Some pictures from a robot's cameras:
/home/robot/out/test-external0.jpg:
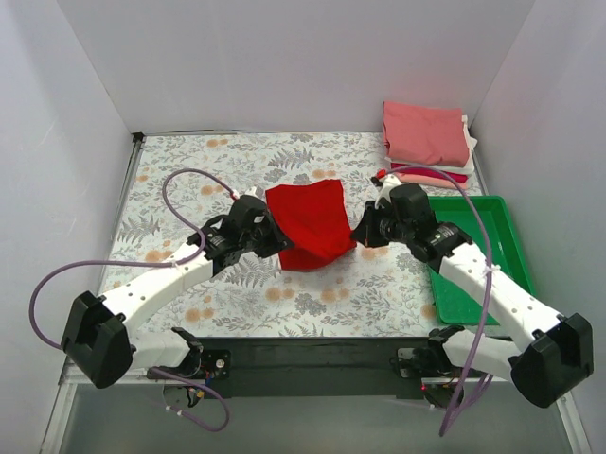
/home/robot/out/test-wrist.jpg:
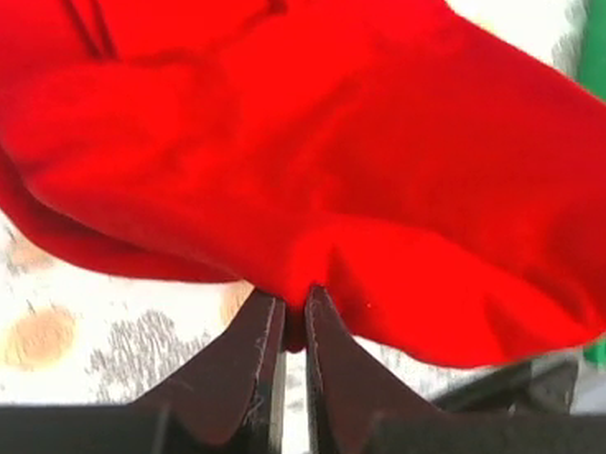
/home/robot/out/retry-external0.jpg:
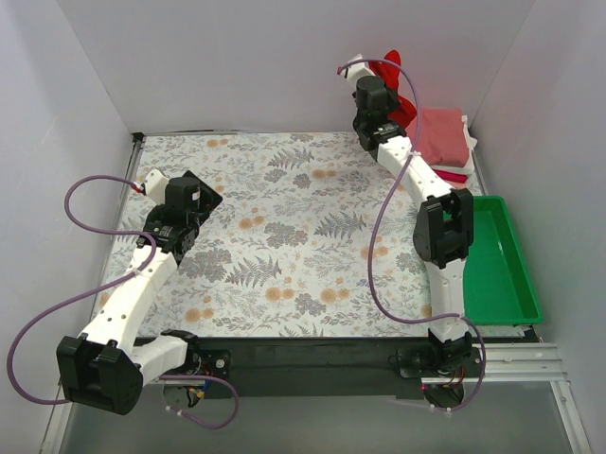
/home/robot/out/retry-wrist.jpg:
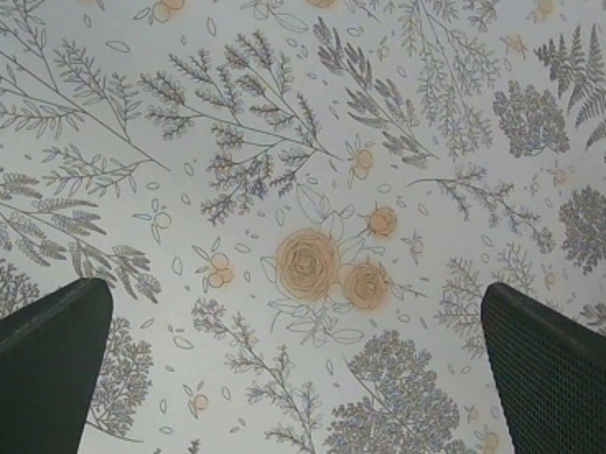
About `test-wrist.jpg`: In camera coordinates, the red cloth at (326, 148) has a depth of 26.9 cm.
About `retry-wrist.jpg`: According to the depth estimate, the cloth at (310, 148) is 36.2 cm from the camera.
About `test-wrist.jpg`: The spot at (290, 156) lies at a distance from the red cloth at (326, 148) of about 1.6 cm.
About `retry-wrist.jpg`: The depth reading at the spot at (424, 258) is 39.7 cm.
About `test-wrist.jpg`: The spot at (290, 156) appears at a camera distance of 26.4 cm.
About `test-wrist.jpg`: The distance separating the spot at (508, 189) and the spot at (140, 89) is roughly 13.9 cm.
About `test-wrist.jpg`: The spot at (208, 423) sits 7.1 cm from the camera.
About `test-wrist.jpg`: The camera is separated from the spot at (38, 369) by 26.5 cm.
